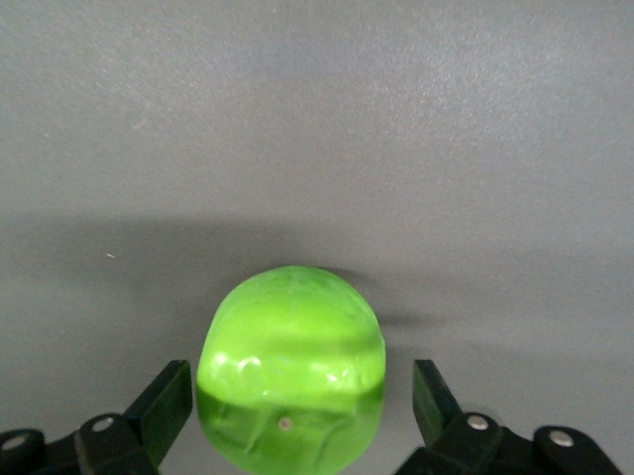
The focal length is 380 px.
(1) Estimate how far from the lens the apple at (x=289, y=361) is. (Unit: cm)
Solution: Roughly 12.4 cm.
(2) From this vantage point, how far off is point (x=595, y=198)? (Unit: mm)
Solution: I'd estimate 177 mm.
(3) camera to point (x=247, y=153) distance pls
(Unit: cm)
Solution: Depth: 17.4 cm.
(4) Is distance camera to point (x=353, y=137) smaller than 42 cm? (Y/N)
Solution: Y.
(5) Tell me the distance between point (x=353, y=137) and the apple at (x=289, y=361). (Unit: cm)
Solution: Roughly 10.2 cm.
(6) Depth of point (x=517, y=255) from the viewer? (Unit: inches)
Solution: Its depth is about 7.2 in.
